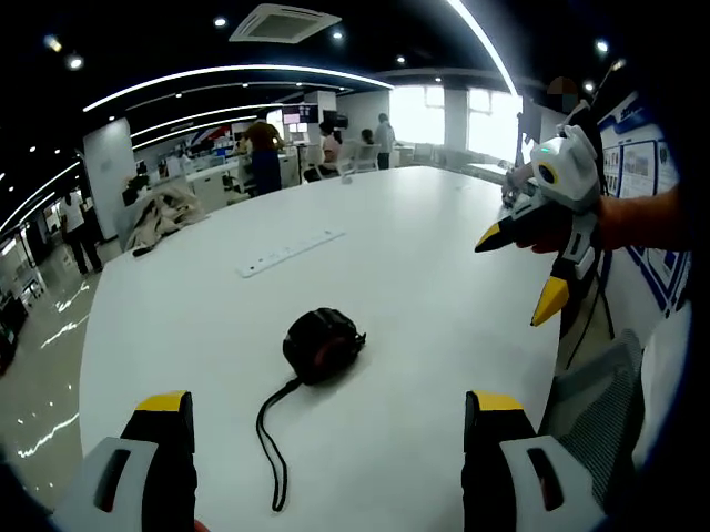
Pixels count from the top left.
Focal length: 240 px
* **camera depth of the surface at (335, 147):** 280.8cm
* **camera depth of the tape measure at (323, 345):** 24.0cm
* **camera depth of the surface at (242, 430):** 21.8cm
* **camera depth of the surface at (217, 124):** 498.2cm
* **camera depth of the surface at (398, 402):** 24.8cm
